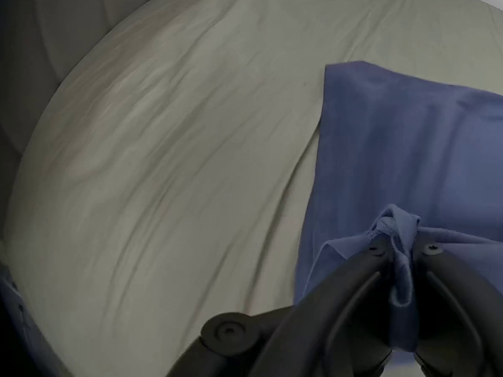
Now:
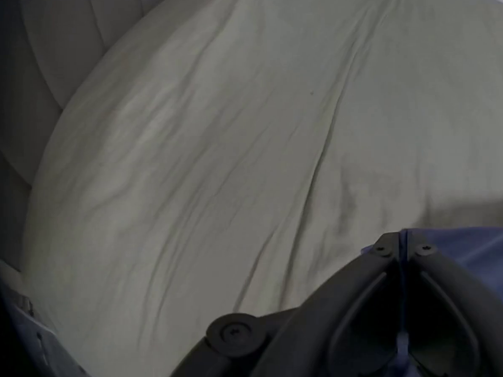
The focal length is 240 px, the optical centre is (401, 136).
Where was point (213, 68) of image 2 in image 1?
[209, 53]
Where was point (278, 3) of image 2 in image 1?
out of view
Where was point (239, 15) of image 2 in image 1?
[242, 5]
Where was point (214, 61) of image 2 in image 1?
[211, 46]
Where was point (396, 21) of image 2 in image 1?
[400, 22]
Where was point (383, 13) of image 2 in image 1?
[387, 14]
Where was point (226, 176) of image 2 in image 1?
[206, 160]
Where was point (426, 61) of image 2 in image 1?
[427, 62]
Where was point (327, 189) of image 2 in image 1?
[309, 182]
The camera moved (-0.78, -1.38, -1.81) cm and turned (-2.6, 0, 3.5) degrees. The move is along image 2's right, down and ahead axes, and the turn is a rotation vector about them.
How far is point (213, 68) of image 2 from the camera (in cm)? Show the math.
Same point in image 1: (209, 53)
Lens distortion: too large to triangulate
Depth ≈ 26.0 cm
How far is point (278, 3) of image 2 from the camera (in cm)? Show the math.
Same point in image 1: out of view, so can't triangulate
Depth ≈ 39.7 cm
